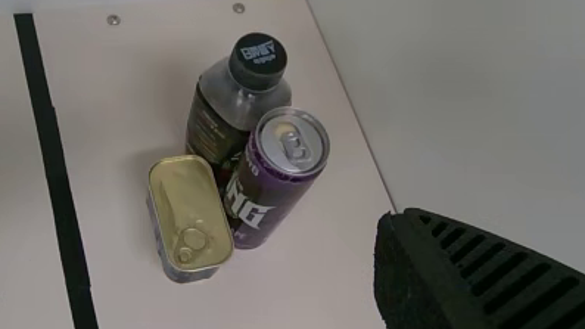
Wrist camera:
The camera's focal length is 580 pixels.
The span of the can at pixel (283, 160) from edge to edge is 50 mm.
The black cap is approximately 39 mm in width.
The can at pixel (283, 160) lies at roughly 397 mm from the camera.
